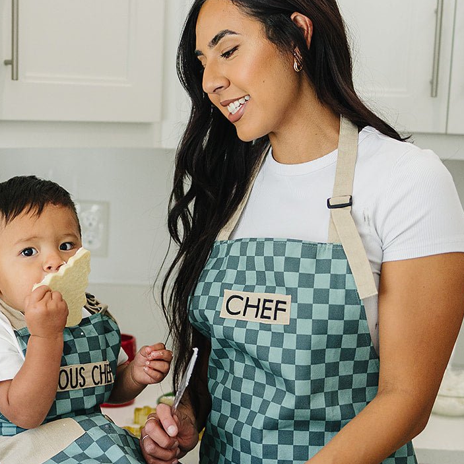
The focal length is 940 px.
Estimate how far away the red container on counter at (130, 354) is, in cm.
183.5
